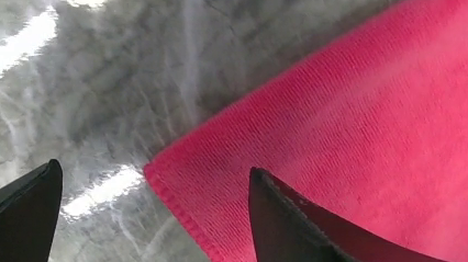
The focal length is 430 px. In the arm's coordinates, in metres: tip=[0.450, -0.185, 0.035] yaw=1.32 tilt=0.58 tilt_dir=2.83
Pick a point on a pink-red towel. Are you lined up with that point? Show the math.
Pink-red towel: pixel (393, 127)
Where the gripper would land: (154, 162)
Gap right in the picture ≈ 0.089 m
Gap up in the picture ≈ 0.014 m
Picture right, in the arm's axes = (cos(yaw), sin(yaw)) = (cos(1.32), sin(1.32)) = (0.248, 0.969)
Picture up, in the arm's axes = (-sin(yaw), cos(yaw)) = (-0.969, 0.248)
Move = gap right * picture right + gap up * picture up = 0.089 * (0.248, 0.969) + 0.014 * (-0.969, 0.248) = (0.009, 0.090) m
Target = tip + move = (0.450, -0.185) + (0.009, 0.090) = (0.459, -0.095) m
Distance to move = sqrt(0.009^2 + 0.090^2) = 0.090 m
Lined up (within 0.02 m)? 0.090 >= 0.02, so no
